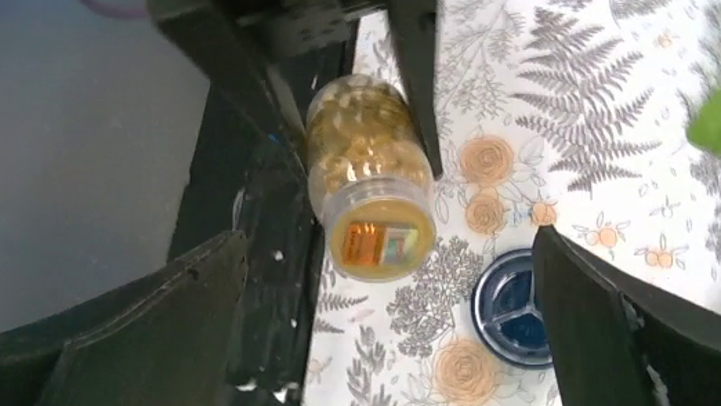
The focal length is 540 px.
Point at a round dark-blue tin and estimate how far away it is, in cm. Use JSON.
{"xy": [507, 318], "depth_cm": 34.5}
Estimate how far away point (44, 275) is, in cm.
45.2
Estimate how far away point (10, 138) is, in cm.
52.2
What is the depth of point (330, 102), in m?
0.241
